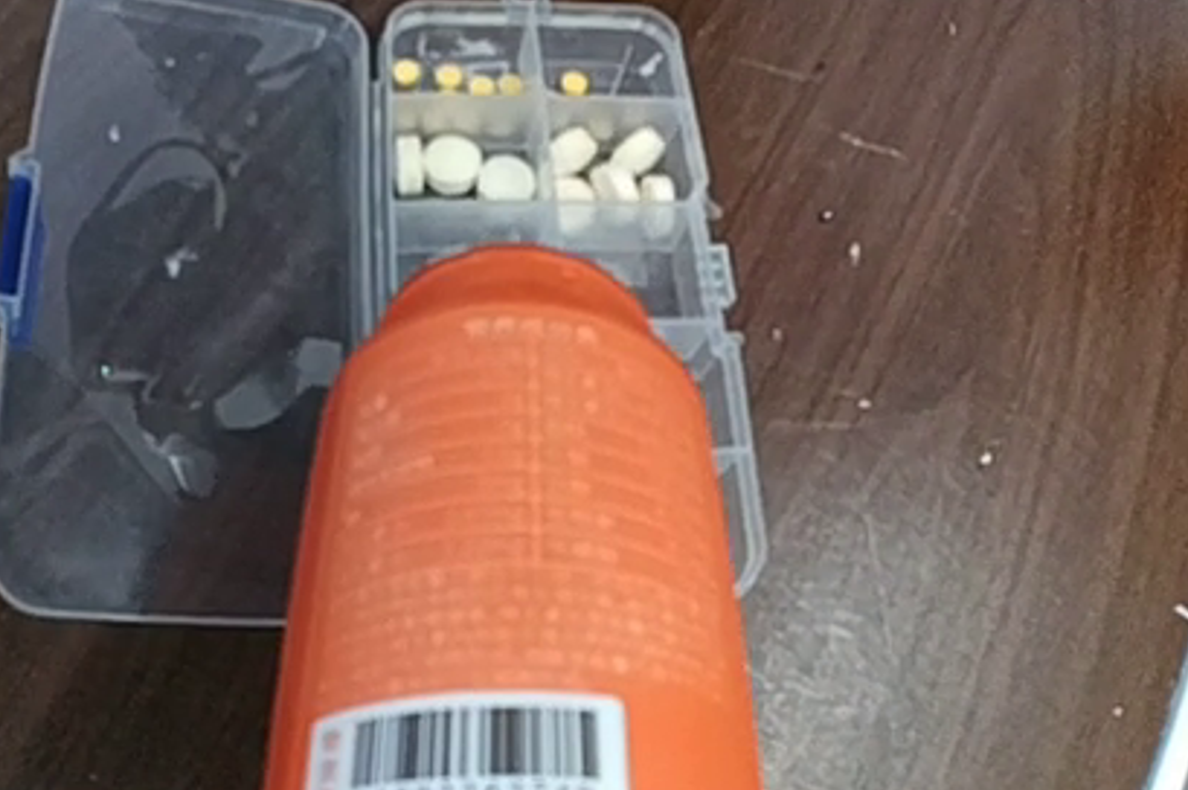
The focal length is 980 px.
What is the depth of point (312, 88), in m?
0.21
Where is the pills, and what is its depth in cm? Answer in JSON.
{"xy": [451, 167], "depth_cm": 19.4}
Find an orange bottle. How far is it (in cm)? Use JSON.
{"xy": [518, 608], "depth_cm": 8.2}
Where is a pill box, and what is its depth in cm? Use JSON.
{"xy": [713, 254], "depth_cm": 18.7}
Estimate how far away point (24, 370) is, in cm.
18.0
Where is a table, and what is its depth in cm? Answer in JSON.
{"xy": [997, 114], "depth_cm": 23.0}
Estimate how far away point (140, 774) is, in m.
0.16
